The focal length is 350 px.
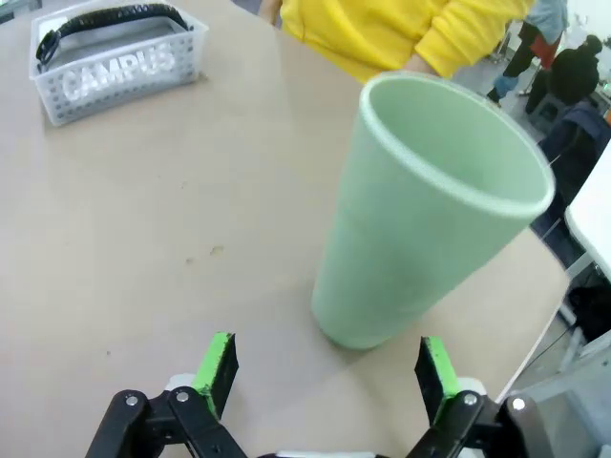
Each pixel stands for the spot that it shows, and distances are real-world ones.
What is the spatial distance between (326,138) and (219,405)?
30.7 cm

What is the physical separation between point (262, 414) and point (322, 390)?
41mm

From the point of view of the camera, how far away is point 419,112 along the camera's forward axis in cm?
15.7

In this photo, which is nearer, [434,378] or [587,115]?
[434,378]

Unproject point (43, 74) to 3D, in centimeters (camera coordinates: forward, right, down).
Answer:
(24.6, -26.3, -16.3)

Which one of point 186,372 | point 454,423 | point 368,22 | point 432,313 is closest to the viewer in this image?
point 454,423

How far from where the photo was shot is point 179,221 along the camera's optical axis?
0.263 m

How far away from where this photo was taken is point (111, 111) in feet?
1.102

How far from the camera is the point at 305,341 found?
223 mm

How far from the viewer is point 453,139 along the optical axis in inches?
6.39

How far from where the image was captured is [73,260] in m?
0.223

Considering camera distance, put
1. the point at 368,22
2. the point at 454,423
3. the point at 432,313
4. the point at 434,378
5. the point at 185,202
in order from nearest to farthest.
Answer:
the point at 454,423
the point at 434,378
the point at 432,313
the point at 185,202
the point at 368,22

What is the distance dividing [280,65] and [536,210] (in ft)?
1.457

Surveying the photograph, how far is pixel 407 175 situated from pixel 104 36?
1.323 ft

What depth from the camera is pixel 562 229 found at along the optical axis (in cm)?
151.8

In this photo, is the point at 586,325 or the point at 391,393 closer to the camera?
the point at 391,393

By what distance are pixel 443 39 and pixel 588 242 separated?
36.8 cm

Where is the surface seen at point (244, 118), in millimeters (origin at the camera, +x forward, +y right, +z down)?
(361, -68, -131)

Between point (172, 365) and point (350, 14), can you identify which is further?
point (350, 14)

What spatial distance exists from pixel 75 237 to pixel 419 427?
29.3 cm

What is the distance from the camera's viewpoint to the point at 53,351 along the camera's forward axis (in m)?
0.180

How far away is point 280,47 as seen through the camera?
0.499 metres

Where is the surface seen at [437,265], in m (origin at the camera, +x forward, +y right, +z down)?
(0.125, 0.050, 0.011)
